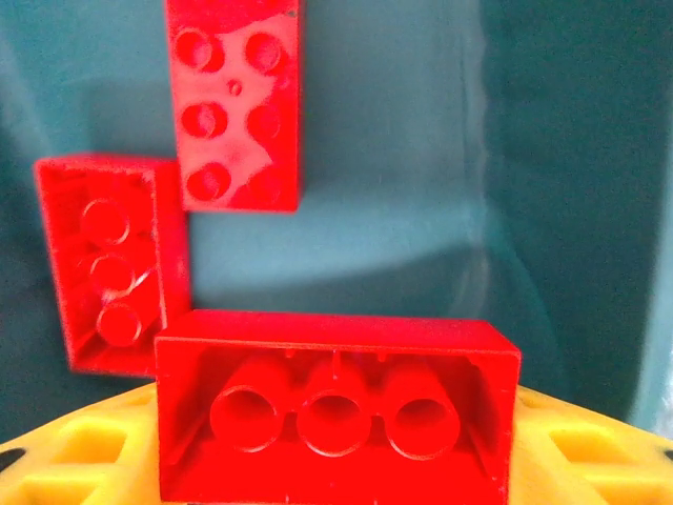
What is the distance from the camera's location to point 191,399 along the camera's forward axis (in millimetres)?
73

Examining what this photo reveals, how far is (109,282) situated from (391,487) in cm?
9.6

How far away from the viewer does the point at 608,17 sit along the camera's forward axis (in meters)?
0.072

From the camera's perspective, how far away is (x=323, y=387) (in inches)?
2.63

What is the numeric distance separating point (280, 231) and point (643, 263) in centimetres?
9.5

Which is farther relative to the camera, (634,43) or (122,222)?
(122,222)

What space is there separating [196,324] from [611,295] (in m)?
0.080

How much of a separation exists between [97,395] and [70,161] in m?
0.074

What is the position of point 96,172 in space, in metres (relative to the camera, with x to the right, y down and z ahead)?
(-0.065, -0.021, 0.109)

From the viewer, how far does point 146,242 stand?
0.117 meters

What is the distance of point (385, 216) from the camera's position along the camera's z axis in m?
0.130

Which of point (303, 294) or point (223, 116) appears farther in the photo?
point (303, 294)

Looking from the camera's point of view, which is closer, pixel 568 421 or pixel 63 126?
pixel 568 421

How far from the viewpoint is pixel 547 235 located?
0.325 ft

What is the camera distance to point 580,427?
2.73 inches

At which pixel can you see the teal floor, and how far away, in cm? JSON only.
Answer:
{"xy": [421, 158], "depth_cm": 12.4}

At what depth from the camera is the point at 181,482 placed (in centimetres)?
6.7

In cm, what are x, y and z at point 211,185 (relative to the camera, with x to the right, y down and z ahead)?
(-3.4, -1.7, 10.9)

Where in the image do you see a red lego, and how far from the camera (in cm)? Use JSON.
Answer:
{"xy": [337, 405], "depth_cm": 7.2}
